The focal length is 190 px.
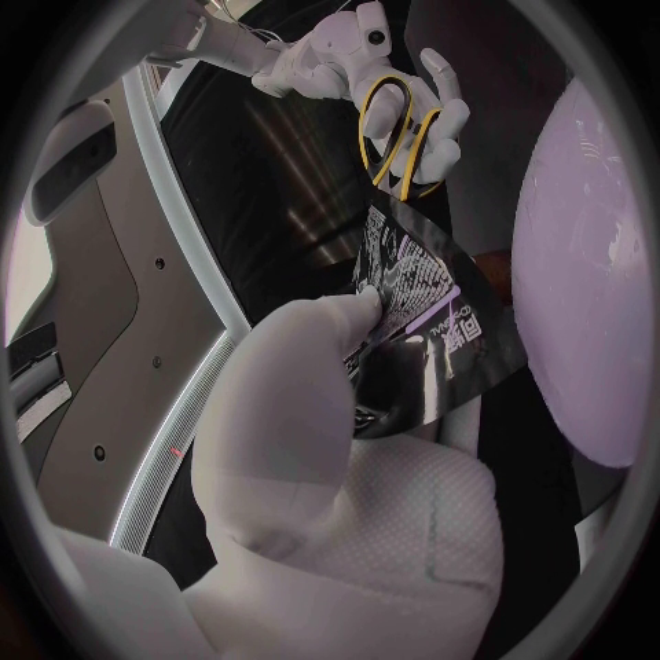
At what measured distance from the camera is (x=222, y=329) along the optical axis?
138.8 cm

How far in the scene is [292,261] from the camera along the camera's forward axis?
1.336 metres

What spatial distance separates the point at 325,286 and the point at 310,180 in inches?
24.57

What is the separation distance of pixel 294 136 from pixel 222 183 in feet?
1.948

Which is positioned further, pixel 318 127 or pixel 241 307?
pixel 241 307

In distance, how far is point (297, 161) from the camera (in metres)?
0.998

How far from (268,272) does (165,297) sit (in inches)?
31.07

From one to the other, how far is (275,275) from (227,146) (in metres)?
0.871

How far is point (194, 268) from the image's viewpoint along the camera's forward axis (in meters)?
1.165

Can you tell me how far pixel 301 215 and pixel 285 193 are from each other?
167mm

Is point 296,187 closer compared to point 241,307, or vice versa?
point 296,187

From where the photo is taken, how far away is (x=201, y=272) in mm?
1216

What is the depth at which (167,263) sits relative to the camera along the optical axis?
38.66 inches

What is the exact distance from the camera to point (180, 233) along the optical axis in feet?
3.443

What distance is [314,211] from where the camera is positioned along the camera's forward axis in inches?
45.09

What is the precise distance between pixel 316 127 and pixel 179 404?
167.2 cm

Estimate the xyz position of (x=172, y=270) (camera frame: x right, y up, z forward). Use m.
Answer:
(-1.142, 0.343, 1.019)

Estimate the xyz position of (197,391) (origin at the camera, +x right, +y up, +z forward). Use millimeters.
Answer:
(-962, -348, 1096)

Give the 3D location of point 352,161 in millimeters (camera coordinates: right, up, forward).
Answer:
(123, 822, 958)

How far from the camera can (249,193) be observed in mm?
1101
